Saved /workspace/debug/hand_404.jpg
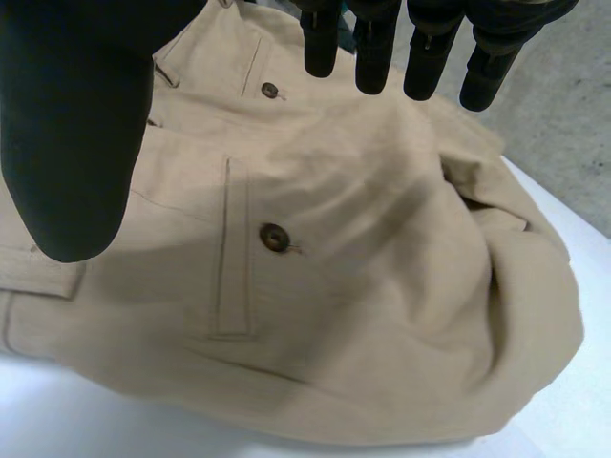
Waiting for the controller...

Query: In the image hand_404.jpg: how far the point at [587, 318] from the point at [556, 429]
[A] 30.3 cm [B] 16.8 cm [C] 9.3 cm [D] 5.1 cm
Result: [B] 16.8 cm
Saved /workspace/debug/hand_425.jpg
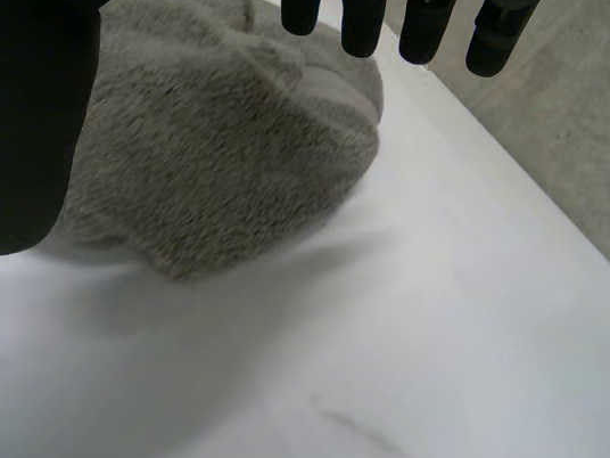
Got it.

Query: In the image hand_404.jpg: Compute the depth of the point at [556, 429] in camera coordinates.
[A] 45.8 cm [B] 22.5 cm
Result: [B] 22.5 cm
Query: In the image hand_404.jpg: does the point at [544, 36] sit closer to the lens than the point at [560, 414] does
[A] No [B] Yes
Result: [A] No
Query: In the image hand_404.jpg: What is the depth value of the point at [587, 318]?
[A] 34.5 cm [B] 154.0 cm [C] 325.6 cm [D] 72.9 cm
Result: [A] 34.5 cm
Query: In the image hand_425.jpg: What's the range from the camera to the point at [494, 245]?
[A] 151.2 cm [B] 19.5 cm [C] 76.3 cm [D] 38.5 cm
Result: [D] 38.5 cm
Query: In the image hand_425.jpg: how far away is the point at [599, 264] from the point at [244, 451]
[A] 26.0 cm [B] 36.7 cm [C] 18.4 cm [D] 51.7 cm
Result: [D] 51.7 cm
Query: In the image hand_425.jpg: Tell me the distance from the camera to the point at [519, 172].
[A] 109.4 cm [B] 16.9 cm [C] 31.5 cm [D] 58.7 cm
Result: [D] 58.7 cm
